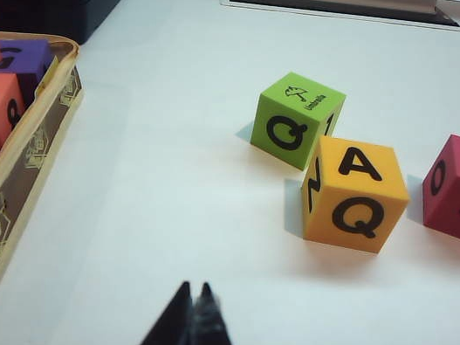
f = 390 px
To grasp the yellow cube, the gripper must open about 69 millimetres.
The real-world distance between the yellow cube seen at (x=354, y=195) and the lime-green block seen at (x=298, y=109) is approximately 84 millimetres.
